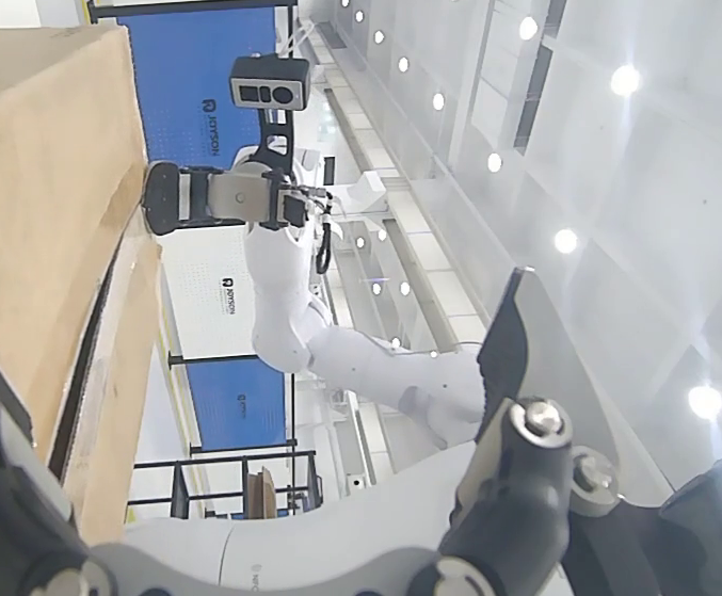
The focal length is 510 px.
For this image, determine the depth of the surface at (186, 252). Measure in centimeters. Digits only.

369.3

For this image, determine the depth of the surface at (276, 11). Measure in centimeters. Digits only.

272.4

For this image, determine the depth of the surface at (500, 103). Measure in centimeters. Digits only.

588.1

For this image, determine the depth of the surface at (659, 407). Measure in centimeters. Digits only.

495.4

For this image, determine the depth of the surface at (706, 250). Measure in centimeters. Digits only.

439.1

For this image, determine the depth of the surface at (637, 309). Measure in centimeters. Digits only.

500.0

